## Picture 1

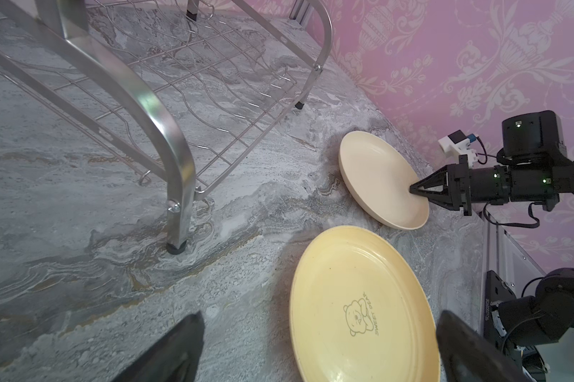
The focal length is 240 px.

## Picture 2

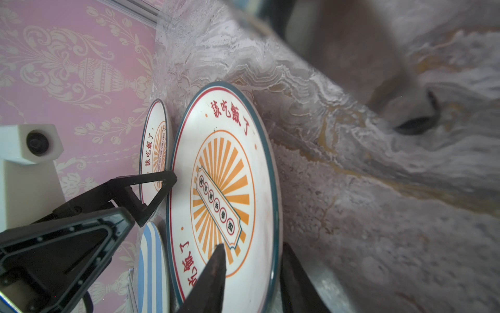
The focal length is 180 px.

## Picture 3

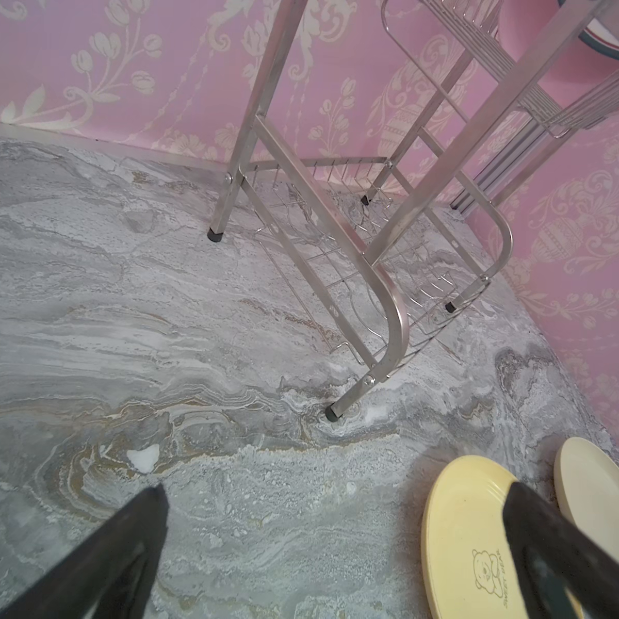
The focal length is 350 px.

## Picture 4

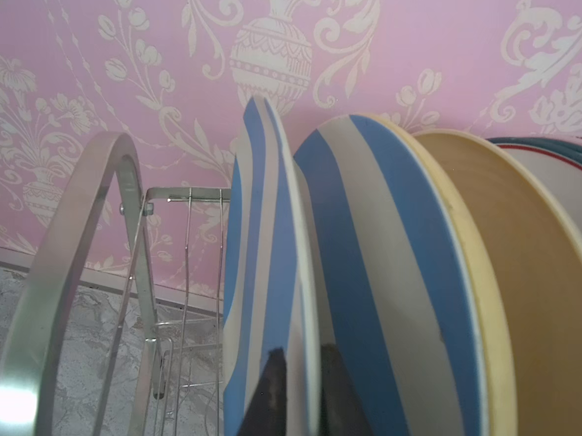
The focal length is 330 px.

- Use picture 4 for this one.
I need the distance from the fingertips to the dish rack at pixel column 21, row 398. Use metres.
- The gap is 0.080 m.
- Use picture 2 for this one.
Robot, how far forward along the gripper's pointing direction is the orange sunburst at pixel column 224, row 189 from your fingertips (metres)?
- Estimated 0.068 m.
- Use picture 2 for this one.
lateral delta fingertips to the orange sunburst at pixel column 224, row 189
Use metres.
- Something like 0.022 m left.
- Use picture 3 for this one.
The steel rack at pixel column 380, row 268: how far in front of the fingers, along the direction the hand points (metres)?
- Approximately 0.183 m.
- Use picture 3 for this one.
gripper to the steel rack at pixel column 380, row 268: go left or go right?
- Easy: right.
